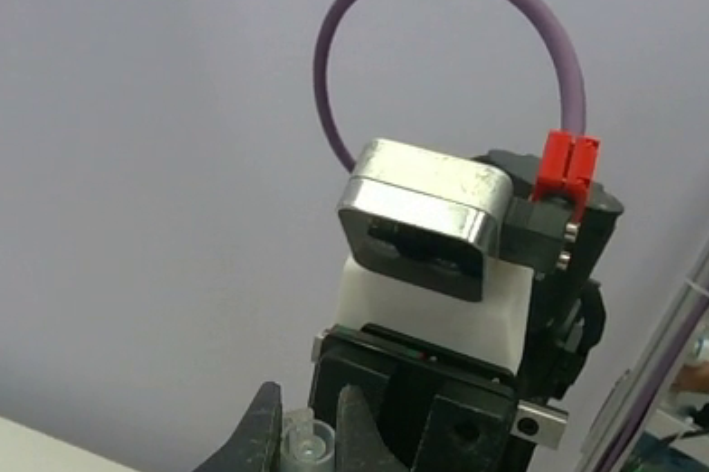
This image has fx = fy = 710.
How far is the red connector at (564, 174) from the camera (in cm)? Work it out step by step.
Real size ≈ 1.4 cm
Edges: (539, 167), (590, 181)
Size in pixels = √((590 − 539)² + (181 − 167)²) = 53 px
Depth = focal length × real size / size in pixels = 710 × 1.4 / 53 = 18.8 cm
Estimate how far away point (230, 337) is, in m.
0.785
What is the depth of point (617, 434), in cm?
76.1
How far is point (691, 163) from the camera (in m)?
0.690
